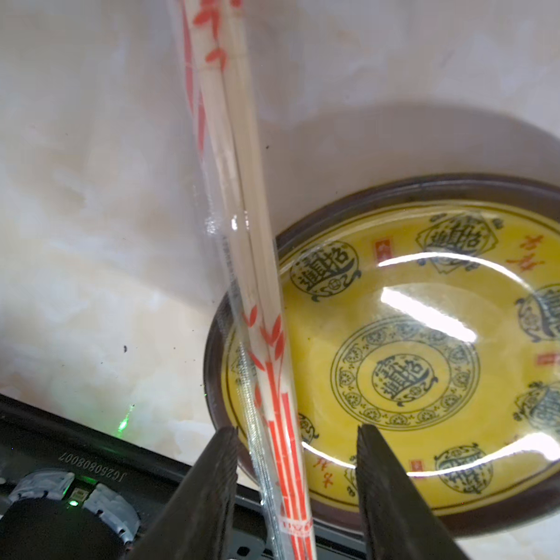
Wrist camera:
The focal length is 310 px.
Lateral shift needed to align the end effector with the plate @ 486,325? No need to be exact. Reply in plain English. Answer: The left/right gap between the gripper fingers and the plate @ 486,325 measures 7 centimeters to the right.
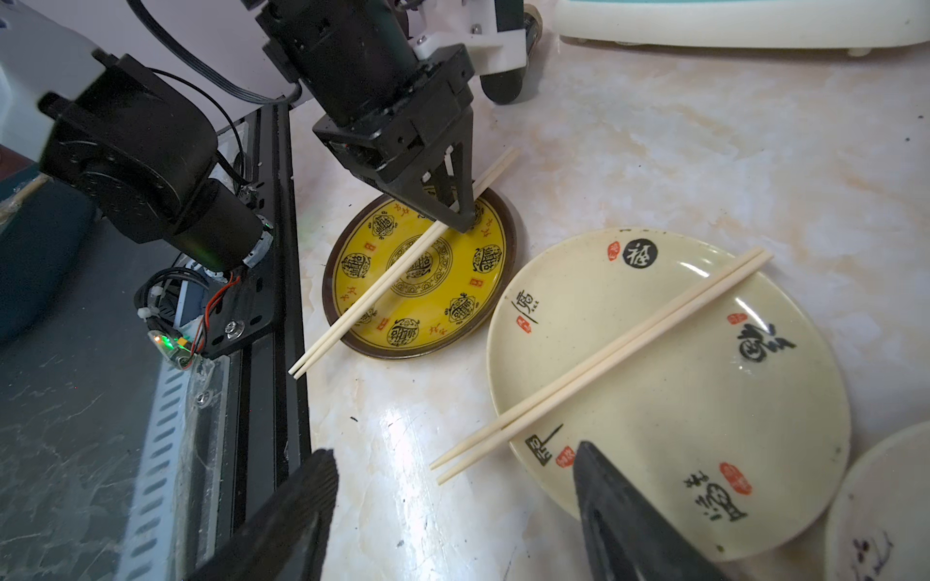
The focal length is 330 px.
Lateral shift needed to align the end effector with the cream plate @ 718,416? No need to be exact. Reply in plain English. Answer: The left/right gap between the gripper fingers and the cream plate @ 718,416 measures 12 centimeters to the right.
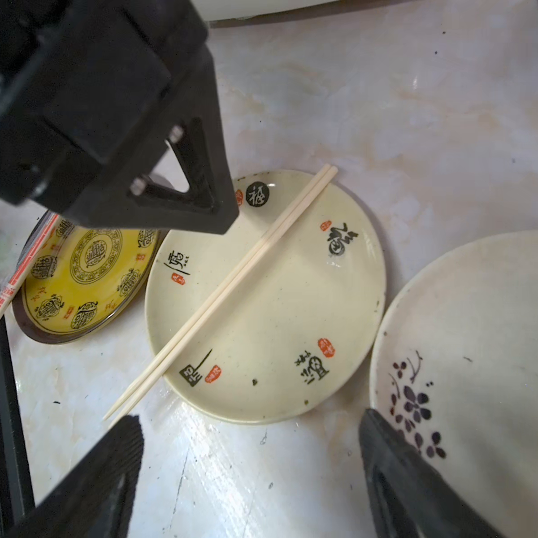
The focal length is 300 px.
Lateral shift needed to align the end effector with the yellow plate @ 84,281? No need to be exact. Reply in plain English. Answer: The left/right gap between the gripper fingers and the yellow plate @ 84,281 measures 14 centimeters to the left.
